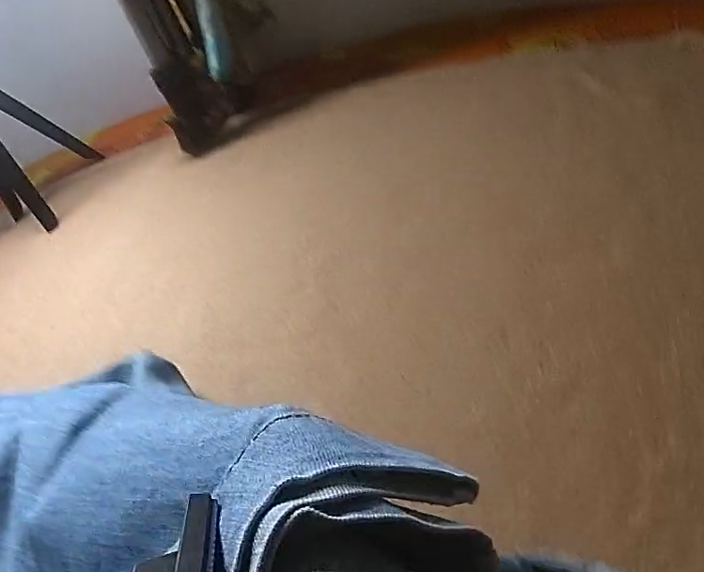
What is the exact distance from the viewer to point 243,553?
0.09 metres

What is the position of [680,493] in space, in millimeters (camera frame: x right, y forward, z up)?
(126, 182, -71)

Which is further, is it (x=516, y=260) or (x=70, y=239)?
(x=70, y=239)

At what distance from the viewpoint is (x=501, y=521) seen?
19.9 cm

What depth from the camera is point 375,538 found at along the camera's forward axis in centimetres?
10.4

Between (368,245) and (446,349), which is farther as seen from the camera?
(368,245)

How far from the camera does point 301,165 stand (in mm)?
375

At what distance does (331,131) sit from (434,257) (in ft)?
0.48

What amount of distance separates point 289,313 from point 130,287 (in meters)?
0.13

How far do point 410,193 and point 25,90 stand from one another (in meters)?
0.42

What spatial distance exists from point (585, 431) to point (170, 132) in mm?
407

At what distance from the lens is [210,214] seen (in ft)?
1.24

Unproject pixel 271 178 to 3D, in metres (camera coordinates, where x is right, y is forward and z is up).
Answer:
(-0.051, 0.377, 0.071)

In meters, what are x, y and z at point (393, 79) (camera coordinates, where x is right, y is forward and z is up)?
(0.034, 0.407, 0.150)

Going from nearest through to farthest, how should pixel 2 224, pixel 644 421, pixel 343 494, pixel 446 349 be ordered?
pixel 343 494, pixel 644 421, pixel 446 349, pixel 2 224

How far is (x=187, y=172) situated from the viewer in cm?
42.1

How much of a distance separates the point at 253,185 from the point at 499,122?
0.16 metres

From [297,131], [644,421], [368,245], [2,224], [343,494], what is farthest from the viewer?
[2,224]

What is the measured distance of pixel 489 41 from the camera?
0.40 m

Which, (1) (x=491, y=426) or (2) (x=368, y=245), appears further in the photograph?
(2) (x=368, y=245)

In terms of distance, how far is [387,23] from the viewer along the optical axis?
0.45m

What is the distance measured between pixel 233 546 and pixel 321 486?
0.071 feet

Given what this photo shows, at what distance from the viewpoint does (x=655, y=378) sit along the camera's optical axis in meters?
0.21
